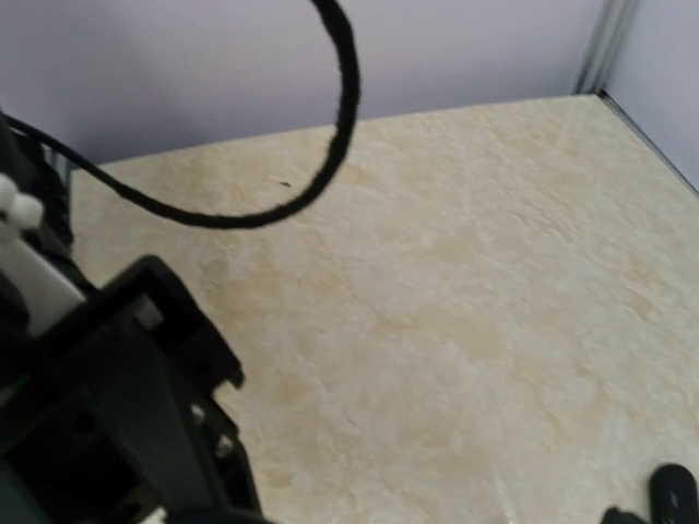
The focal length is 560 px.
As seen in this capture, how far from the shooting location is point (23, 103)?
54.6 cm

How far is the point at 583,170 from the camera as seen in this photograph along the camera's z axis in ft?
2.072

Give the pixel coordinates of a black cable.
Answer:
(328, 164)

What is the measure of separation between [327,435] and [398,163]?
12.85 inches

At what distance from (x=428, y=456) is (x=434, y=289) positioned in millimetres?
159

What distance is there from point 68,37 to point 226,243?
274 millimetres

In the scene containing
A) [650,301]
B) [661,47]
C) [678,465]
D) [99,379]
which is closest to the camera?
[99,379]

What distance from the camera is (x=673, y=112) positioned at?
674 millimetres

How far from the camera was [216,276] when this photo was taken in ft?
1.625

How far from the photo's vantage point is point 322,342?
18.05 inches

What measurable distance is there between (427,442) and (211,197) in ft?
1.063

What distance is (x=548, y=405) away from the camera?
1.411 feet

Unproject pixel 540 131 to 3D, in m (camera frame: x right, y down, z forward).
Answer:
(0.250, -0.167, 0.678)

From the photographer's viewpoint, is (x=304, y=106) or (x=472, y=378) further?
(x=304, y=106)

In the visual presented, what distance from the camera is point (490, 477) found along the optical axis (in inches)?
15.32

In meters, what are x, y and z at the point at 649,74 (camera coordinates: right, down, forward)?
(0.427, -0.263, 0.700)

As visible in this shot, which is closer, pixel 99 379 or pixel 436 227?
pixel 99 379

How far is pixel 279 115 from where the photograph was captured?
684mm
